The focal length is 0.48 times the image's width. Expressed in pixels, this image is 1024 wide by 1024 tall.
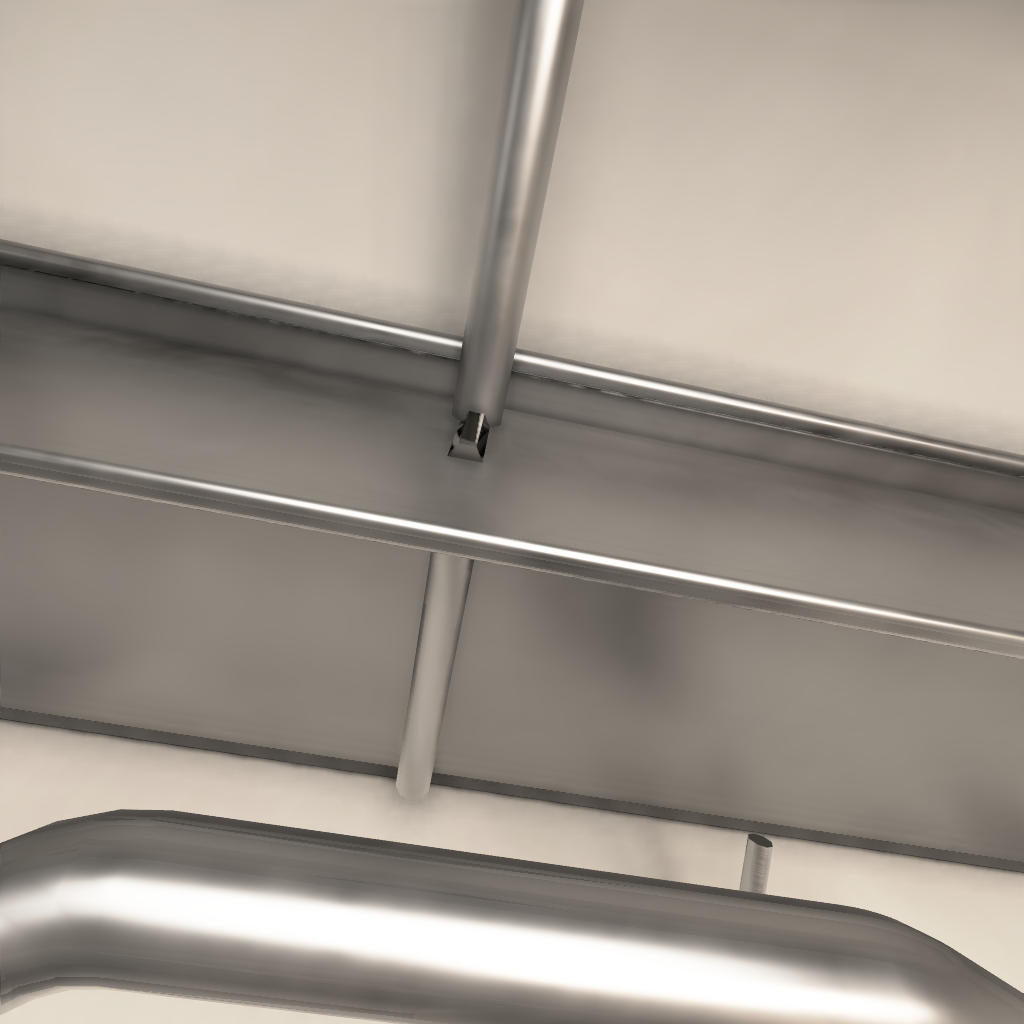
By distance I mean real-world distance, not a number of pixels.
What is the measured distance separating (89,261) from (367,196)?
0.184 meters

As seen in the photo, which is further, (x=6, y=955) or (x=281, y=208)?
(x=281, y=208)

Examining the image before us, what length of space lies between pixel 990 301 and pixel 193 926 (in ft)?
1.837

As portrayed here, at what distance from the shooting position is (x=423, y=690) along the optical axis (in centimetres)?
45.7

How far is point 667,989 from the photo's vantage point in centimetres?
12.2

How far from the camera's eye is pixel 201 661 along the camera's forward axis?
51.6 cm

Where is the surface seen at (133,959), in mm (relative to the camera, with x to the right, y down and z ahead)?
(-82, 97, 112)

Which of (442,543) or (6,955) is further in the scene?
(442,543)

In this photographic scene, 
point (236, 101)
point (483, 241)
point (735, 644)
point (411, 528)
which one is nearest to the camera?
point (411, 528)

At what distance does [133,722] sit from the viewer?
0.558 m

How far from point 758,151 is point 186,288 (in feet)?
1.275

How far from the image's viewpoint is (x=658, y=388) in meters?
0.361

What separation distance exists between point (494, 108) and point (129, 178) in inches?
10.13

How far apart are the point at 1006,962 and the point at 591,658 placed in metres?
0.533

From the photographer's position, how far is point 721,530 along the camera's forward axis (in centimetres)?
27.3

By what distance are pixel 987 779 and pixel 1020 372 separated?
1.482 feet

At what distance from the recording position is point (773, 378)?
412 mm

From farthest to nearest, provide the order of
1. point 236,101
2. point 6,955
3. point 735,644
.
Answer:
point 735,644
point 236,101
point 6,955

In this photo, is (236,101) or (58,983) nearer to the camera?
(58,983)

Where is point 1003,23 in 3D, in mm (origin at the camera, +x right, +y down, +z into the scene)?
(297, -295, 313)

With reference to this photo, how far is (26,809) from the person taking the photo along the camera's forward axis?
1.561ft

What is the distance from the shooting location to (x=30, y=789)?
491 mm

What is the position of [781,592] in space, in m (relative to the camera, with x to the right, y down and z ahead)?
(0.120, 0.036, 0.230)
